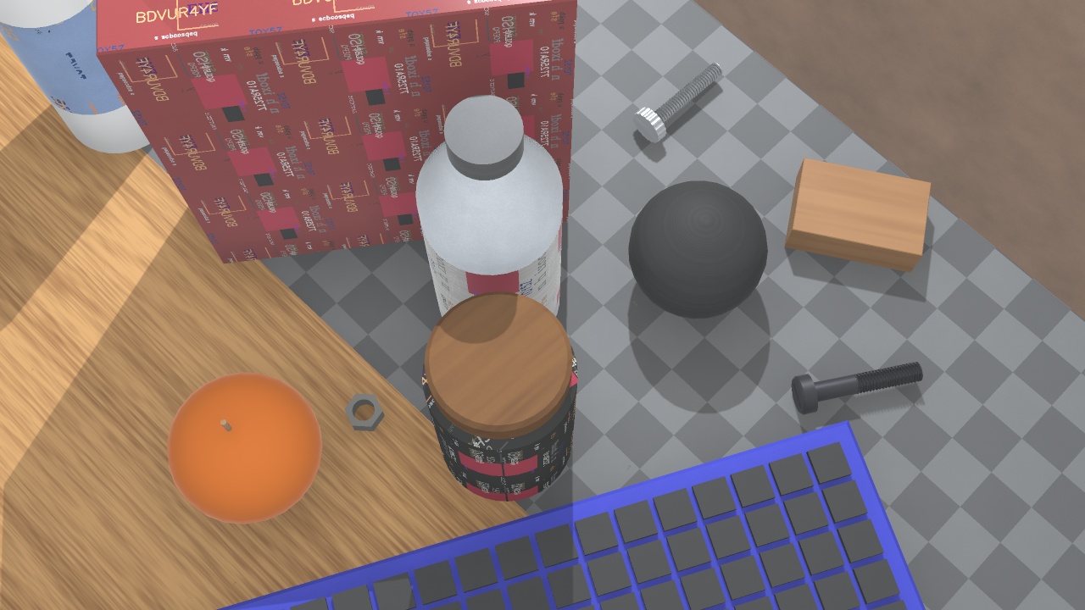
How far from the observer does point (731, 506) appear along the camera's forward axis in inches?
22.12

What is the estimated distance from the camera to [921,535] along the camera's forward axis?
1.882 feet

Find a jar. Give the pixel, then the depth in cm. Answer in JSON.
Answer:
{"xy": [502, 394], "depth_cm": 47.4}

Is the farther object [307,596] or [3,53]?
[3,53]

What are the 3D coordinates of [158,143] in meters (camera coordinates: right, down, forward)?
(-0.160, -0.067, 0.508)

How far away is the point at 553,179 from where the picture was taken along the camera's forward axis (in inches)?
19.78

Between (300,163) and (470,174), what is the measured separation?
0.111 m

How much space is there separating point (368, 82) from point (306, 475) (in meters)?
0.178

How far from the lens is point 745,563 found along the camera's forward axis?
0.552 m

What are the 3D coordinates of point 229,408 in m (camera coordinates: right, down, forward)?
(-0.136, 0.045, 0.531)

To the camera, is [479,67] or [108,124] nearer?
[479,67]

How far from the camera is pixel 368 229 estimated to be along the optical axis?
1.998 ft

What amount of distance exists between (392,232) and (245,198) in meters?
0.082

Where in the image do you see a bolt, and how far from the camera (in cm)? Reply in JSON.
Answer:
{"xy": [850, 385], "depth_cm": 58.6}

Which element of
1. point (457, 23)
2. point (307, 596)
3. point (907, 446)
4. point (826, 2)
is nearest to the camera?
point (457, 23)

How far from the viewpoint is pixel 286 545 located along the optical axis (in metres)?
0.572

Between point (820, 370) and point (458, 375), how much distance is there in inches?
8.36

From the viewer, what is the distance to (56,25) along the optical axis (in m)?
0.543

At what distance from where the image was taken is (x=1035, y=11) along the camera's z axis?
30.54 inches
